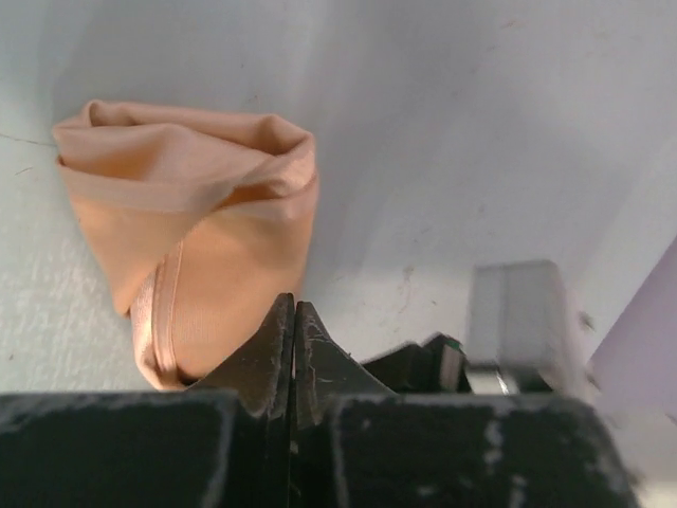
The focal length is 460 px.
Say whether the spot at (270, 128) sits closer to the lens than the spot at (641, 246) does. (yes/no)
Yes.
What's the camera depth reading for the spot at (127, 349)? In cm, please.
19.5 cm.
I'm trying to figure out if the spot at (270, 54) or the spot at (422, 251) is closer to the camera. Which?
The spot at (270, 54).
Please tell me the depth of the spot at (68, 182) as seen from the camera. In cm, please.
13.1 cm.
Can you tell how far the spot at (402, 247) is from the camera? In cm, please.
28.9 cm.
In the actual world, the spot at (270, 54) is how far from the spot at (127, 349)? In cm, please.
13.9 cm.
